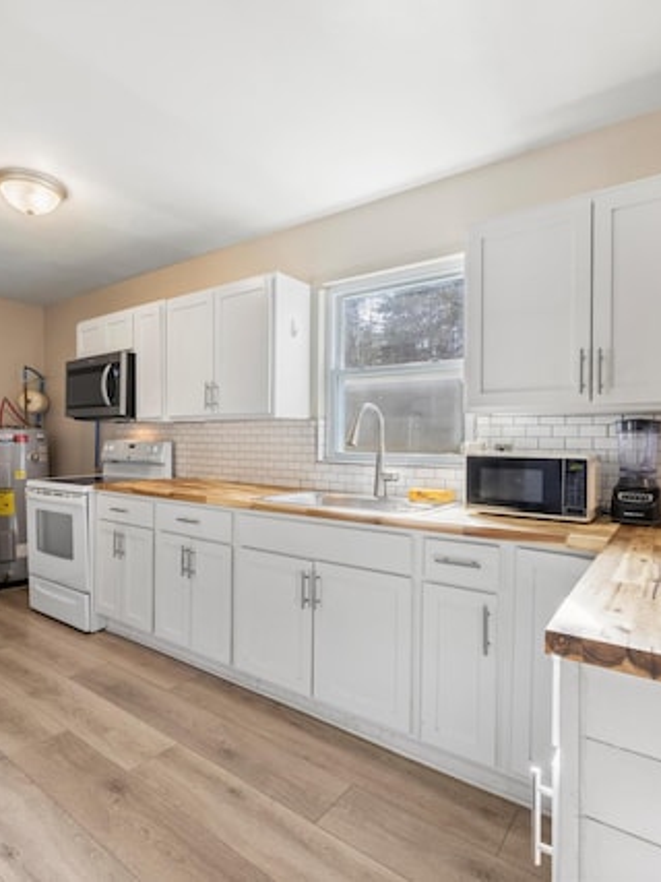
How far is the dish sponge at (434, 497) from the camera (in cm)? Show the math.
Edge pixels: (406, 494), (455, 497)
Physical span ≈ 23.3 cm
Apparent span = √((455 - 406)² + (497 - 494)²) = 49 px
Focal length ≈ 510 px
Distance = focal length · physical span / apparent span = 510 · 23.3 / 49 = 242.5 cm
